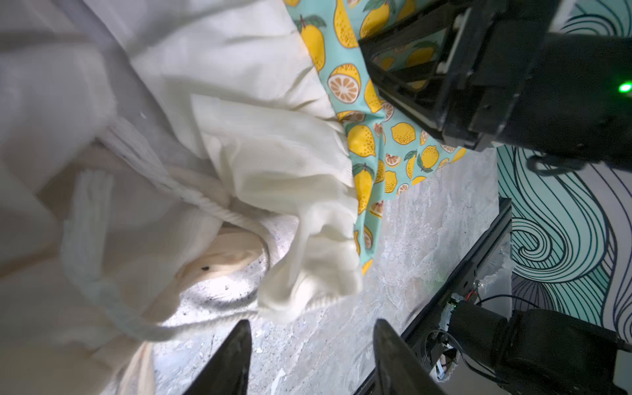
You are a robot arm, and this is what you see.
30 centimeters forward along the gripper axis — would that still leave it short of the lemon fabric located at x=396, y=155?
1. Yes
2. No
2.

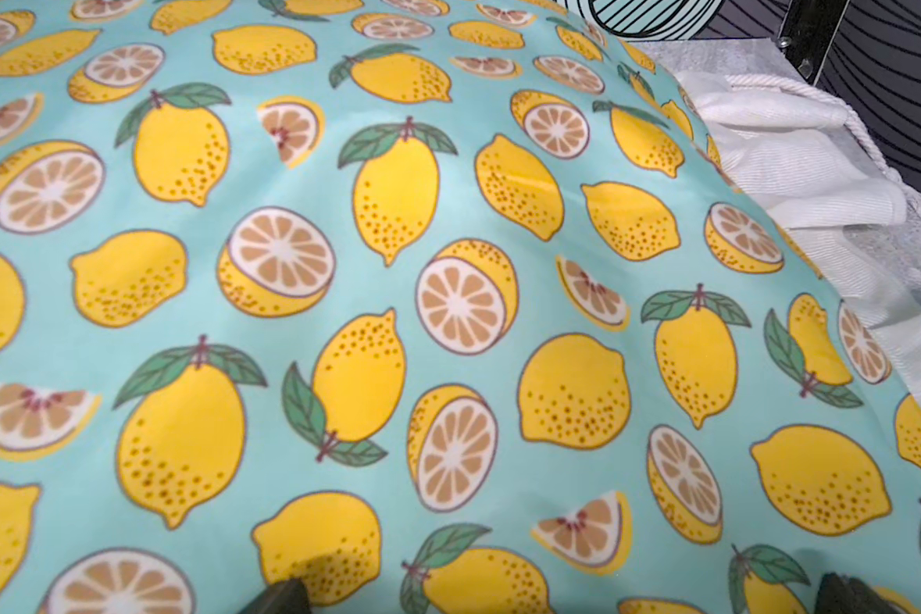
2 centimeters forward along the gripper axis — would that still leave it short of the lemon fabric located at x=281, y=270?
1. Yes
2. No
1.

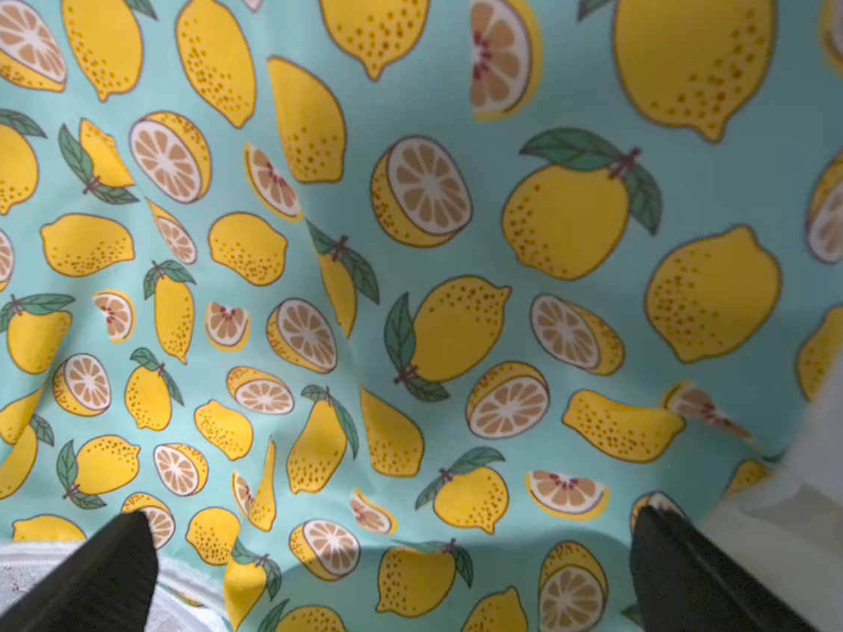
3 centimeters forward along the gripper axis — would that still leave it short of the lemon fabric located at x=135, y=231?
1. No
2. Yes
2.

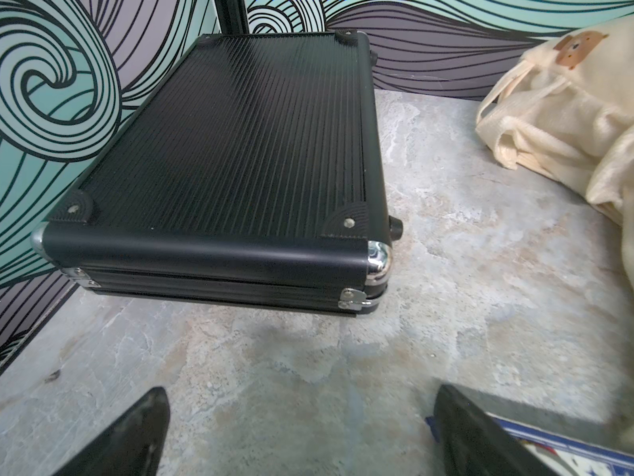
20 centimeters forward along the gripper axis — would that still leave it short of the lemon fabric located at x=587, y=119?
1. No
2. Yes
1.

